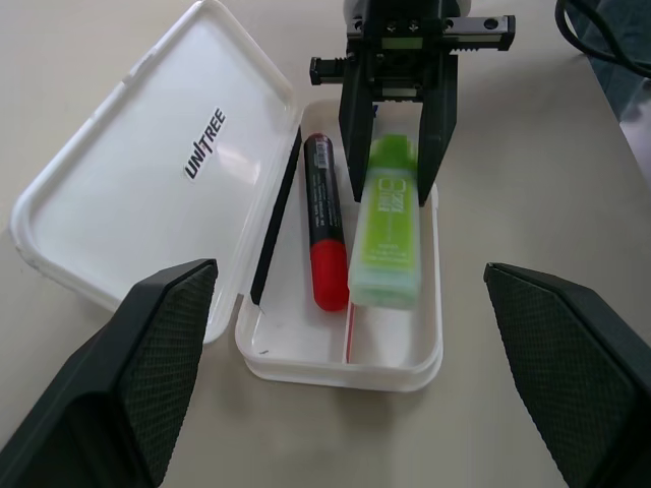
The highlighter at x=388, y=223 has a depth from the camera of 16.7 centimeters.
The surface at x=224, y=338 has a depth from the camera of 20.6 centimeters.
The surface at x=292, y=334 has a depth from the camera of 19.6 centimeters.
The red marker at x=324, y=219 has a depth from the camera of 21.4 centimeters.
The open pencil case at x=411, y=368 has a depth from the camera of 17.0 centimeters.
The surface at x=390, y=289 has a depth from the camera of 15.4 centimeters.
